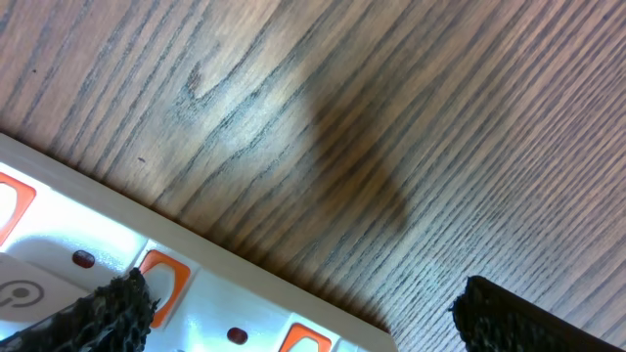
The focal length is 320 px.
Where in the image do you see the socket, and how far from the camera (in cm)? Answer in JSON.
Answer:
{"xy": [196, 303], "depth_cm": 10.3}

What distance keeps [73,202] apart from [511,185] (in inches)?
5.99

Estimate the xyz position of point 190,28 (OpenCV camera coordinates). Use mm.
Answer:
(-41, -50, 108)

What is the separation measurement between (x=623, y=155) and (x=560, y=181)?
2.3 centimetres

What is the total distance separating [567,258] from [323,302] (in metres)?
0.098

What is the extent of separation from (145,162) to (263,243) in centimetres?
5.4

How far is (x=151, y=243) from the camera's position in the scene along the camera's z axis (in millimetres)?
103

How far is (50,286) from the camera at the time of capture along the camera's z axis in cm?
8.4

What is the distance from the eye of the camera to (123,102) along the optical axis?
4.47 inches

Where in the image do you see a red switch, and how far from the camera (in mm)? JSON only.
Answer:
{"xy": [161, 280], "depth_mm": 102}

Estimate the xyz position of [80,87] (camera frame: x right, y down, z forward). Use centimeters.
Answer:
(-8.2, -3.1, 11.3)

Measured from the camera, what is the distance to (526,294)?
0.127 m

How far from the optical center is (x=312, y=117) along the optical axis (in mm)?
114

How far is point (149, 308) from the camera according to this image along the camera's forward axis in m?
0.094

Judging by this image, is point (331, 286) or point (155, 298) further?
point (331, 286)

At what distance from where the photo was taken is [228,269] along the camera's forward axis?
11.1 cm

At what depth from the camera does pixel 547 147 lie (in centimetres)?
11.5
